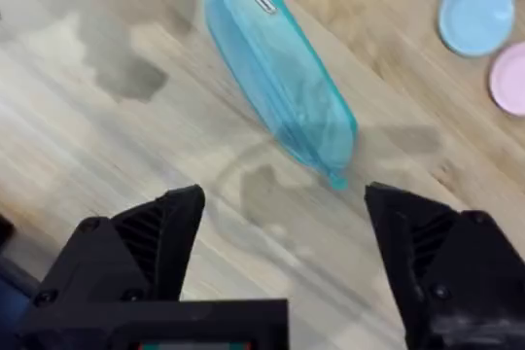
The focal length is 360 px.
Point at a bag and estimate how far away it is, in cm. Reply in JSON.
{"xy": [270, 56], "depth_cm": 31.0}
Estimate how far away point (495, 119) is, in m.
0.41
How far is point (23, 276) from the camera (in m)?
0.43
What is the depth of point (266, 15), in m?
0.33
